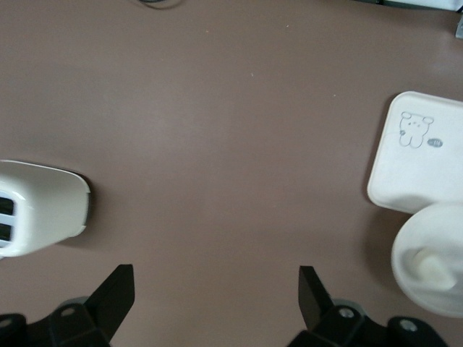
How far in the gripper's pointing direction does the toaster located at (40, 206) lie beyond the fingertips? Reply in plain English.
Ignoring sideways offset, the toaster located at (40, 206) is ahead of the fingertips along the gripper's axis by 27.7 centimeters.
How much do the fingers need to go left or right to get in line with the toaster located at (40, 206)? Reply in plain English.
The off-center distance of the toaster located at (40, 206) from the gripper centerline is 29.8 centimeters left.
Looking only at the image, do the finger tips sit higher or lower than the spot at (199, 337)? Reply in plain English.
The finger tips are higher in the image.
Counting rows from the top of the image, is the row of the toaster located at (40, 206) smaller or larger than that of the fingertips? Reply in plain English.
The row number is smaller for the toaster located at (40, 206).
